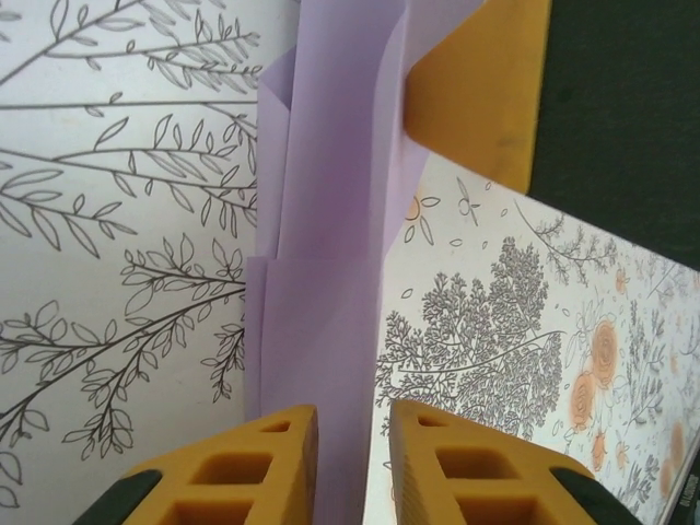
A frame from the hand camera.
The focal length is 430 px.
**What depth would a depth sensor at the camera report for the surface at x=214, y=292? In millimeters, please. Just the number.**
98

**Is the surface at x=102, y=284 less than 50mm out from the lens? (Y/N)**
N

**how far the surface at x=266, y=339 from the surface at x=102, y=284
In millimeters, please. Just the number.**
39

**does the camera sit more than 96mm from the surface at x=453, y=197
(Y/N)**
Y

**Checking: how far is the surface at x=677, y=427 from my camera right now? In millimeters, please. Just the number.**
354

**How far into the scene is the surface at x=556, y=374, counting from the camera? In millimeters, please. Just the number.**
210

